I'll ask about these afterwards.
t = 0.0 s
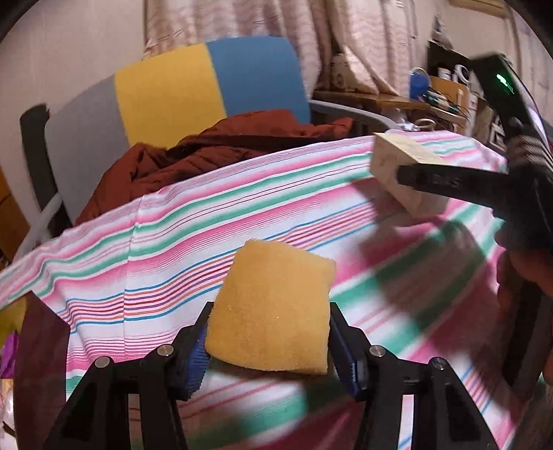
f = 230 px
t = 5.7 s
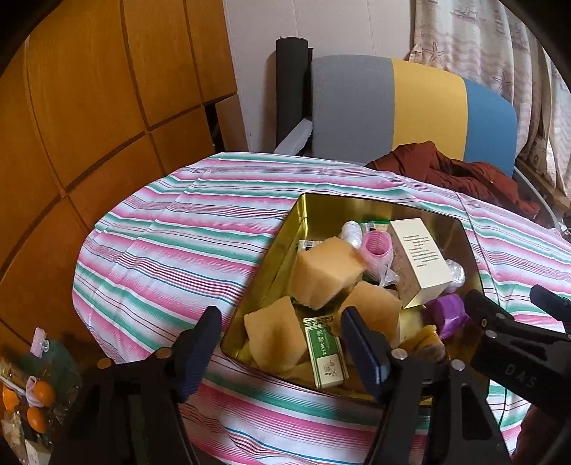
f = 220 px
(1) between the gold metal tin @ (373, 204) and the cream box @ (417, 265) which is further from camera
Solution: Of the pair the gold metal tin @ (373, 204) and the cream box @ (417, 265), the one farther out is the gold metal tin.
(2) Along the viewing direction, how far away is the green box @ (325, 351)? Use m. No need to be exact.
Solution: Relative to the camera, the green box @ (325, 351) sits at a depth of 0.18 meters.
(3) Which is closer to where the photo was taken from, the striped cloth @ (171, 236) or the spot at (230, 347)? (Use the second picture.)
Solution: Comparing the striped cloth @ (171, 236) with the spot at (230, 347), the nearer to the camera is the spot at (230, 347).
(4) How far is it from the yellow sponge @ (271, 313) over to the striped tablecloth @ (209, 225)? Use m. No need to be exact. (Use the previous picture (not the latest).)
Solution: Taking depth into account, the yellow sponge @ (271, 313) and the striped tablecloth @ (209, 225) are 0.14 meters apart.
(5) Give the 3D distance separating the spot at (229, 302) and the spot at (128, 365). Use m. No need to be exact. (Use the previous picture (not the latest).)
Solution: The actual distance between the spot at (229, 302) and the spot at (128, 365) is close to 0.06 meters.
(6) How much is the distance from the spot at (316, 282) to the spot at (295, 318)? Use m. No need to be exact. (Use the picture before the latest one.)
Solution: The real-world distance between the spot at (316, 282) and the spot at (295, 318) is approximately 0.02 meters.
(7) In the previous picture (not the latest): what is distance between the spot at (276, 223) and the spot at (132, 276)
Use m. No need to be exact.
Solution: distance from the spot at (276, 223) to the spot at (132, 276) is roughly 0.14 meters
